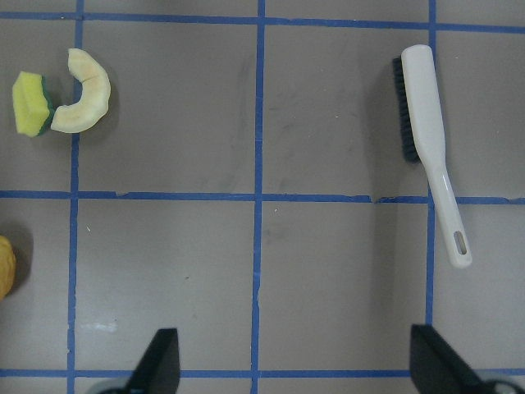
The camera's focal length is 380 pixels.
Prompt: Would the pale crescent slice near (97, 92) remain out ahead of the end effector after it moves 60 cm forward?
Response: No.

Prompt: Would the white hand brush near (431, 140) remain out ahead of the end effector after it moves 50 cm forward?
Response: No.

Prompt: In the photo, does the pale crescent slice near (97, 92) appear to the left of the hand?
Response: Yes.

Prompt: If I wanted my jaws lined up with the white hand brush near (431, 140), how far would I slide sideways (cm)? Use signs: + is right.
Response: 19.1

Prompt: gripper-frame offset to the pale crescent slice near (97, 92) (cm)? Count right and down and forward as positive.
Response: [-22.6, -16.1, 33.8]

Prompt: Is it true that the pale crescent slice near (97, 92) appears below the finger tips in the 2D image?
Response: No.

